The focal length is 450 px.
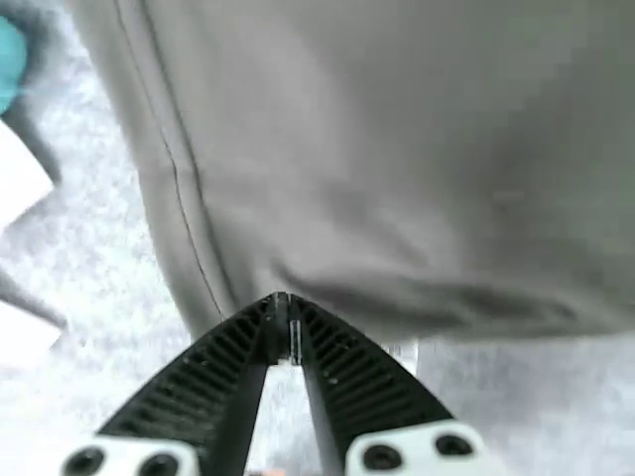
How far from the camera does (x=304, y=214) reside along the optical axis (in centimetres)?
16.3

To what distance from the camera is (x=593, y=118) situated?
0.144 meters

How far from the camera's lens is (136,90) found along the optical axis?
138mm

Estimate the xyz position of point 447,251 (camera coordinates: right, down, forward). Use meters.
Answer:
(0.054, 0.007, 0.173)

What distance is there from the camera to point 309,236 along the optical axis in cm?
16.8

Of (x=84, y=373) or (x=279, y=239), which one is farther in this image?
(x=84, y=373)

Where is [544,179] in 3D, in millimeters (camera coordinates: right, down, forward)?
(82, -18, 156)

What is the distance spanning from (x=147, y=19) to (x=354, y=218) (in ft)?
0.298

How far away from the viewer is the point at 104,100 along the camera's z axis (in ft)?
0.458

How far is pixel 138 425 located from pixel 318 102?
0.102 metres

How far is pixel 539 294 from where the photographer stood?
184mm

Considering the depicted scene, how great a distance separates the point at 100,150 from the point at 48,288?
69 millimetres

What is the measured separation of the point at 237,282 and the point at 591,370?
0.568 ft

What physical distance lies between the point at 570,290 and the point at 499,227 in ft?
0.157

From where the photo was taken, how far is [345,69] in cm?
13.5

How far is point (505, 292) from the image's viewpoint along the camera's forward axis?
0.183m

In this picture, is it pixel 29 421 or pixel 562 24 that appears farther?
pixel 29 421

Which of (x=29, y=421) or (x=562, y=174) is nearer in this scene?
(x=562, y=174)

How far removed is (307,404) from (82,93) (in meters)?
0.168

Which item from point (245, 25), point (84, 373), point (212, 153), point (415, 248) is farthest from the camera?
point (84, 373)

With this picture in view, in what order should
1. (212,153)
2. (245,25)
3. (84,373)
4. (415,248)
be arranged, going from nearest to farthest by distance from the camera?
(245,25) < (212,153) < (415,248) < (84,373)

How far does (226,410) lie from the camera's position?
85 mm

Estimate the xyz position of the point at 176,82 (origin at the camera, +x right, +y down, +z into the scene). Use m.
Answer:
(-0.039, -0.045, 0.137)
